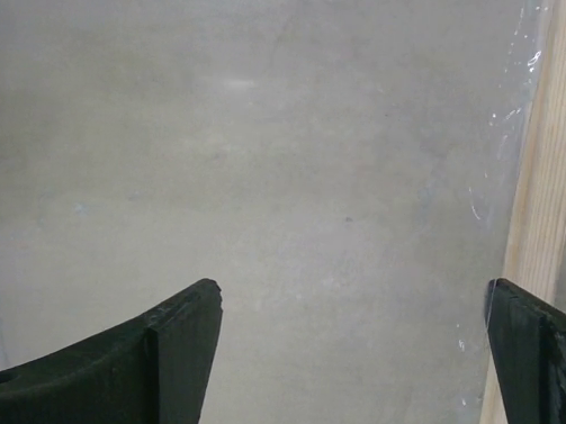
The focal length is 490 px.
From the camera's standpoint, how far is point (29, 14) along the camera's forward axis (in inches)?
10.54

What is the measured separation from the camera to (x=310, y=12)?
21.1 cm

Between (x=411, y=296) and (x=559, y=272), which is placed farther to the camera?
(x=411, y=296)

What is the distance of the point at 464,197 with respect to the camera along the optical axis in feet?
0.657

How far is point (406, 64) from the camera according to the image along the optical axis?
19.9 cm

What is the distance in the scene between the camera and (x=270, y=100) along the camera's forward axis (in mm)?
226

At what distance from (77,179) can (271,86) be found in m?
0.124

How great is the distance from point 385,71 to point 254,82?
0.197 feet

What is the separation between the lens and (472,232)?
202mm

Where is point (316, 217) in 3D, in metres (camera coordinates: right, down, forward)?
(0.016, 0.003, 0.230)

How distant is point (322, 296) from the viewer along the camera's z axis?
23.7 centimetres

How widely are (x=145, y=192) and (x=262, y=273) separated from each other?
0.074 meters

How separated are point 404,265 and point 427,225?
0.022 meters

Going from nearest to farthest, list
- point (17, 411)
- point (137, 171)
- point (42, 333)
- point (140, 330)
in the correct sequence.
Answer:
point (17, 411) → point (140, 330) → point (137, 171) → point (42, 333)

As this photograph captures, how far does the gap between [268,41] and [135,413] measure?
0.558 ft

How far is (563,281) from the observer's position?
0.190 m

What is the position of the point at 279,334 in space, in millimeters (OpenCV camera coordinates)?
(-1, 63, 252)

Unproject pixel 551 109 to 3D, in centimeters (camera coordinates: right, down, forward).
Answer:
(10.5, -4.1, 18.0)

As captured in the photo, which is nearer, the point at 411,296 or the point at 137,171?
the point at 411,296

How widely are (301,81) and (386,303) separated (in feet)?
0.354

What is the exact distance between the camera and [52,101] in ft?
0.902

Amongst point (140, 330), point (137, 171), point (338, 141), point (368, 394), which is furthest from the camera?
point (137, 171)

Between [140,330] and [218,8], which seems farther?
[218,8]
